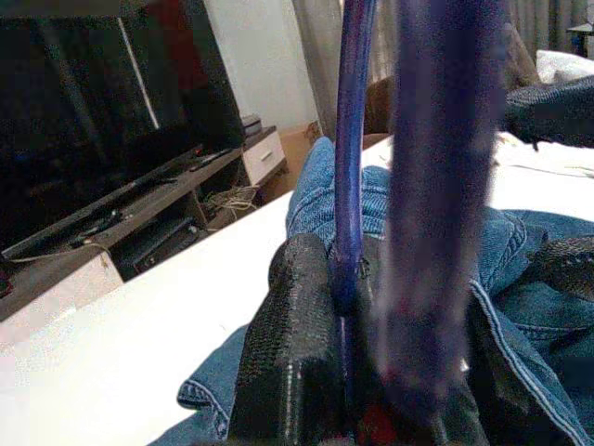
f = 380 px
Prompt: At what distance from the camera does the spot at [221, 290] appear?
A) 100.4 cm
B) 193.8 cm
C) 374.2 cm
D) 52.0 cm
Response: D)

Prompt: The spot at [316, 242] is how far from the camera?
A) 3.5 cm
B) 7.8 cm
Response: B)

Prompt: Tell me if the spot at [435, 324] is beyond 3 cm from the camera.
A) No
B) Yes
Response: B)

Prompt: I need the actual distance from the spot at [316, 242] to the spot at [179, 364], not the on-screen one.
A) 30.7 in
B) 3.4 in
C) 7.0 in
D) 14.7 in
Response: D)

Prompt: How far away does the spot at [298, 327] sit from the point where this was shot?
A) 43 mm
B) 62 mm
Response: B)

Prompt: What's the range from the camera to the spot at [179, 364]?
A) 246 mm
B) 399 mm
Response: B)

